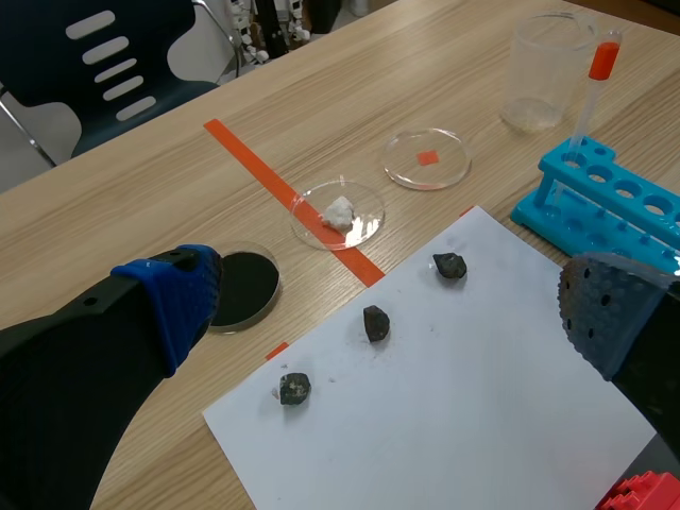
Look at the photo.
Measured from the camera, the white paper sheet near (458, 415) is 287mm away.
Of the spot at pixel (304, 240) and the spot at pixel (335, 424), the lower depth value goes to the spot at pixel (335, 424).
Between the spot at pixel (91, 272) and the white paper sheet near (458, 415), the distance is 352mm.
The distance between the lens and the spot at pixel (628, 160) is 414mm.
